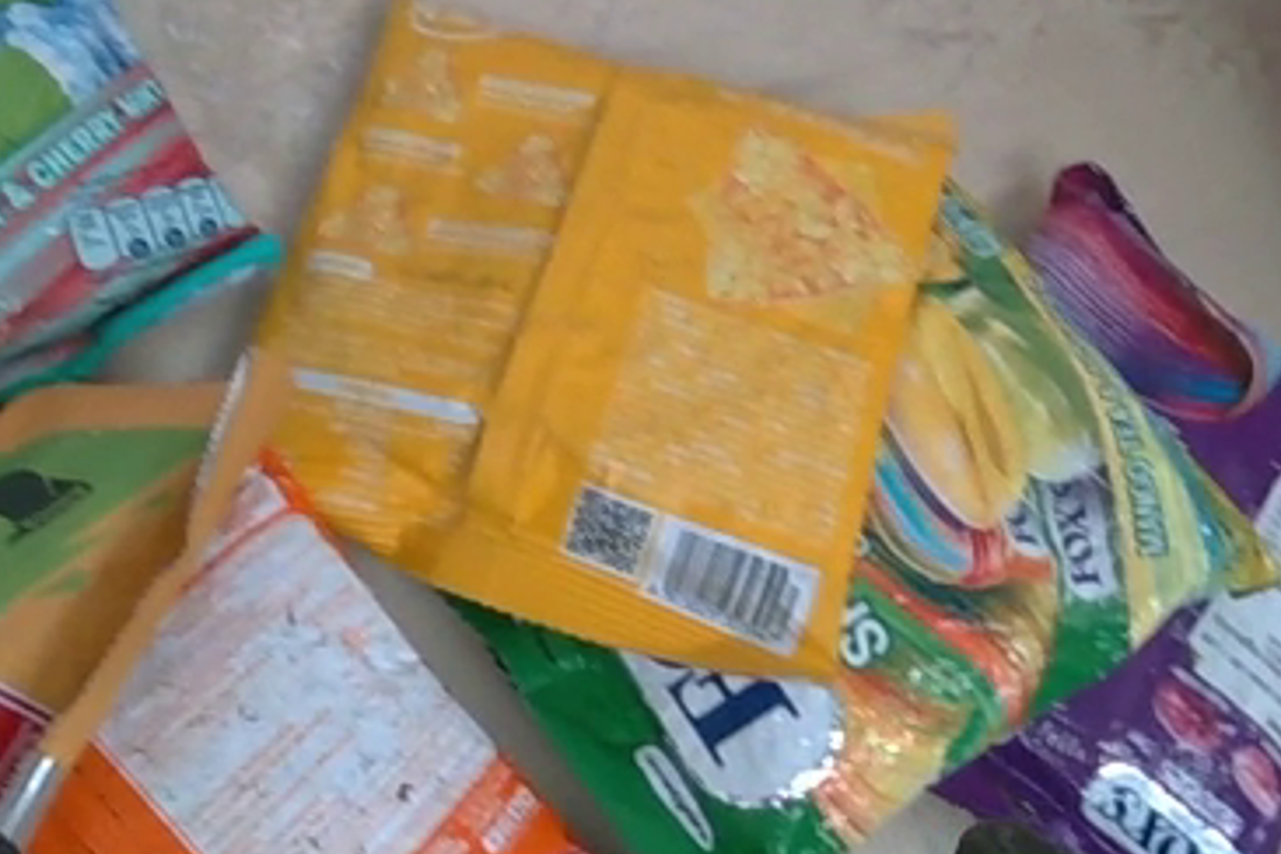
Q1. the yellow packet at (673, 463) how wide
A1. 74mm

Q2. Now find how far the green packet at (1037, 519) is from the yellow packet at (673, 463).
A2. 87mm

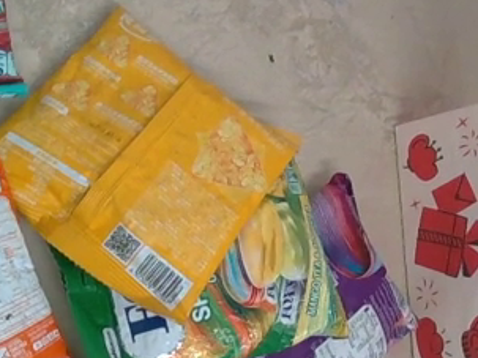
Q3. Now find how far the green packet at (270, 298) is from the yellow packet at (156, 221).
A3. 85mm

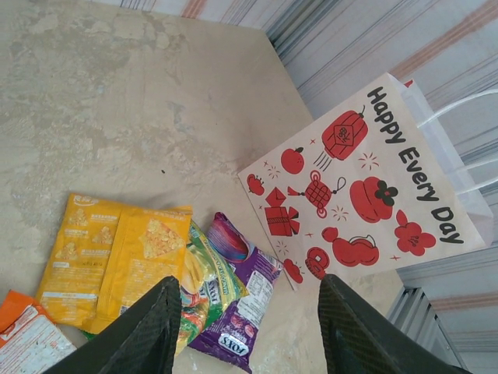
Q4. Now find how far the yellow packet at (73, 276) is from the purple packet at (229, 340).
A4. 189mm

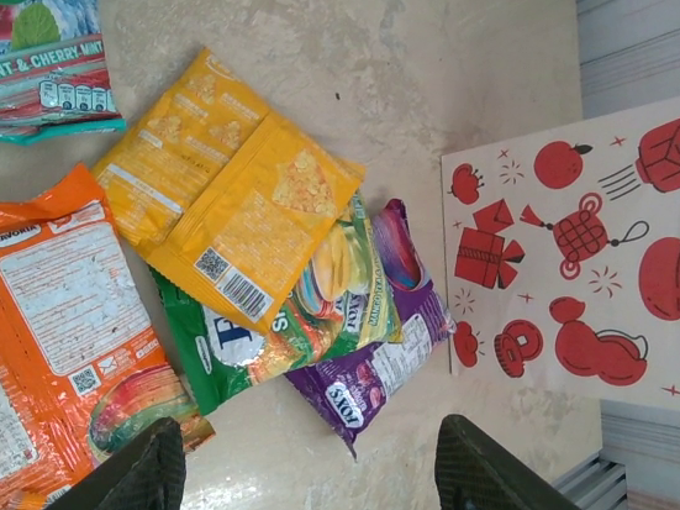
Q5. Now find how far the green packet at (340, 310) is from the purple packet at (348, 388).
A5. 66mm

